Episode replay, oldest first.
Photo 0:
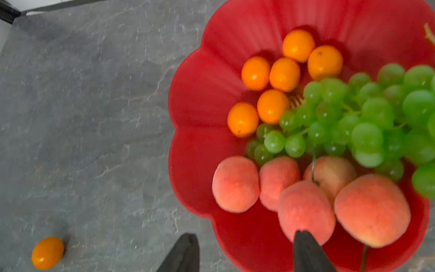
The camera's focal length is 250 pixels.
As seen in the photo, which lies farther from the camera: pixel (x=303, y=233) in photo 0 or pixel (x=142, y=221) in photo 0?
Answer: Pixel (x=142, y=221) in photo 0
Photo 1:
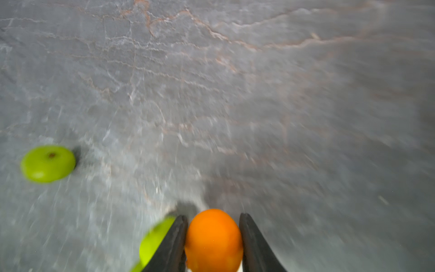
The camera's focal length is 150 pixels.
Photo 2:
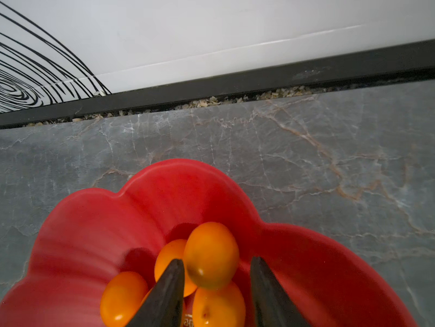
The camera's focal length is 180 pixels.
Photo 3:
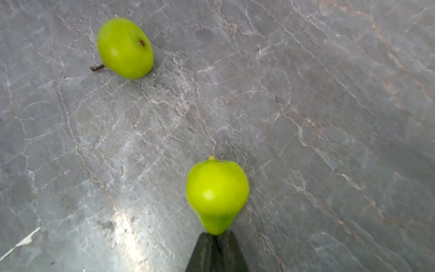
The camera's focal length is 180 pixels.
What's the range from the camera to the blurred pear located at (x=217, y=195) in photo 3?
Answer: 8.0 cm
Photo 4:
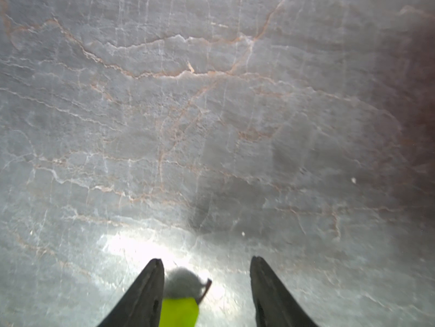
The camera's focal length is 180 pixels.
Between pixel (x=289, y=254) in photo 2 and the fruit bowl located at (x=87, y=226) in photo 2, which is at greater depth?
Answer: The fruit bowl located at (x=87, y=226) in photo 2
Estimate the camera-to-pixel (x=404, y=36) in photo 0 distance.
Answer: 18.7 cm
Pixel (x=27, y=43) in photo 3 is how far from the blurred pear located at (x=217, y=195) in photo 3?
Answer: 18.1 cm
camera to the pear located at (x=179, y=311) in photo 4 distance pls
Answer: 11.8 cm
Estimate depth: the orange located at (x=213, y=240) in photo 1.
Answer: 7.3 cm
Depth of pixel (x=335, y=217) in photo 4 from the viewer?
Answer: 12.0 cm
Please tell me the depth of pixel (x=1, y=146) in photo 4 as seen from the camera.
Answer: 12.4 cm
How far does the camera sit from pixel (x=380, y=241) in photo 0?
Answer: 15.5 cm
